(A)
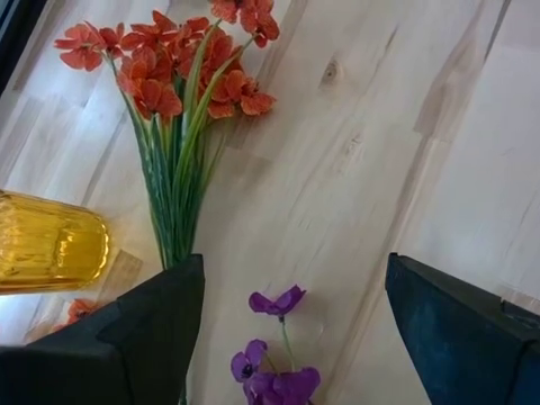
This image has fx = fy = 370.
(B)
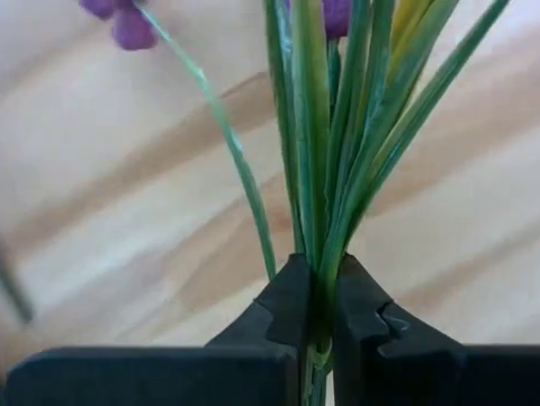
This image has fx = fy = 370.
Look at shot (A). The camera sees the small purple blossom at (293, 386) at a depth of 7.2 in.
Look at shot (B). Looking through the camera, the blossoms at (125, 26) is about 6.4 in away.
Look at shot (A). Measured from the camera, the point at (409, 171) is 8.4 in away.
